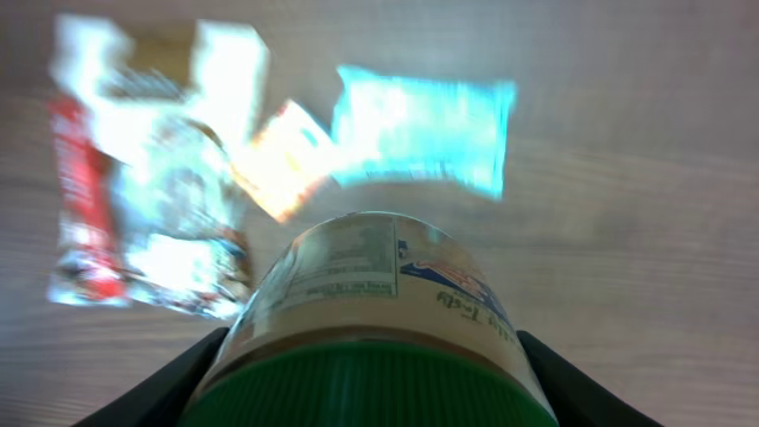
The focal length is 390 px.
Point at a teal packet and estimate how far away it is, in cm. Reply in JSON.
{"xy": [418, 126], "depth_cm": 29.7}
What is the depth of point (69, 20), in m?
0.296
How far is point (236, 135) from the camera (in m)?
0.295
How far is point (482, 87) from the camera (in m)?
0.289
